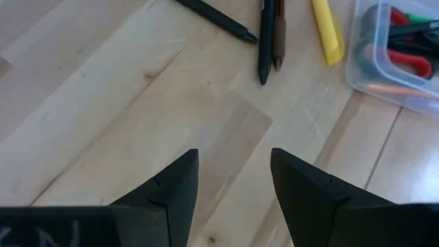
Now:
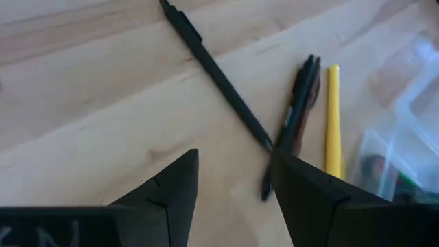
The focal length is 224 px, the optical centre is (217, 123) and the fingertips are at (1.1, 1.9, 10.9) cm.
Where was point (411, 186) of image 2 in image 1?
[424, 21]
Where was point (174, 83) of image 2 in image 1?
[144, 13]
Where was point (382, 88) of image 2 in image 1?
out of view
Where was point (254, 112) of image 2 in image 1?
[224, 12]
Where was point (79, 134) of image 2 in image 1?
[81, 81]
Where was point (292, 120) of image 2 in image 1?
[269, 1]
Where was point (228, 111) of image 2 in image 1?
[200, 19]
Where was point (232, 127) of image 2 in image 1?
[208, 32]
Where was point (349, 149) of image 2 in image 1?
[343, 10]
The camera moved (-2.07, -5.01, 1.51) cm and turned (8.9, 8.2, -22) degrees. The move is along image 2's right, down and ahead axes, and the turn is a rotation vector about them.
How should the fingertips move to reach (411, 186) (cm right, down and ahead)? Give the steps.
In image 1: (424, 21)
Lens distortion: small
With the camera's turn undone = (424, 21) rotated by (-8.9, -8.2, 22) degrees = (380, 135)
Shift in y = 135 − 186 = -51 px
Pixels from centre = 135 − 123 = 12 px
Depth = (focal length × move down − pixels from centre × move ahead) ÷ shift = (224 × (-5.01) − 12 × 1.51) ÷ (-51) = (-1122.24 − 18.12) ÷ (-51) = -1140.36 ÷ (-51) = 22.4 cm
Right of the camera ≈ 19.7 cm
Down from the camera ≈ 6.5 cm
From the fingertips = (right, down, depth) − fingertips = (19.7, 6.5, 22.4) − (1.1, 1.9, 10.9) = (18.6, 4.6, 11.5) cm
If I closed now, would that point be between the fingertips? no
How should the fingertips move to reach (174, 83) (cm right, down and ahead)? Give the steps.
In image 1: (144, 13)
Lens distortion: small
With the camera's turn undone = (144, 13) rotated by (-8.9, -8.2, 22) degrees = (154, 25)
Shift in y = 25 − 83 = -58 px
Pixels from centre = 25 − 123 = -98 px
Depth = (focal length × move down − pixels from centre × move ahead) ÷ shift = (224 × (-5.01) − (-98) × 1.51) ÷ (-58) = (-1122.24 − (-147.98)) ÷ (-58) = -974.26 ÷ (-58) = 16.8 cm
Right of the camera = (x − centre x) × depth ÷ focal length = (174 − 217) × 16.8 ÷ 224 = -3.2 cm
Down from the camera = (y − centre y) × depth ÷ focal length = (83 − 123) × 16.8 ÷ 224 = -3.0 cm
From the fingertips = (right, down, depth) − fingertips = (-3.2, -3.0, 16.8) − (1.1, 1.9, 10.9) = (-4.3, -4.9, 5.9) cm
If I closed now, would that point be between the fingertips? no
